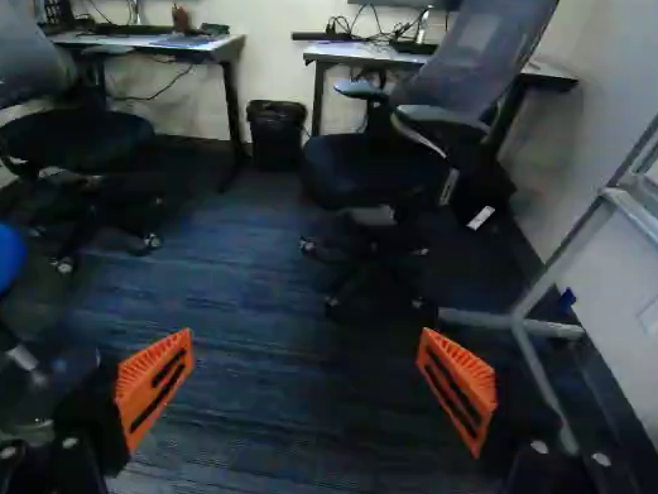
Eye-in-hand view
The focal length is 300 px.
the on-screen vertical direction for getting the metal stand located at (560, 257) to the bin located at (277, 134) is up
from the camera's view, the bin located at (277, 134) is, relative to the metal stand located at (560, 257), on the left.
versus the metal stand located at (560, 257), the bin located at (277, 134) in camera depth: farther
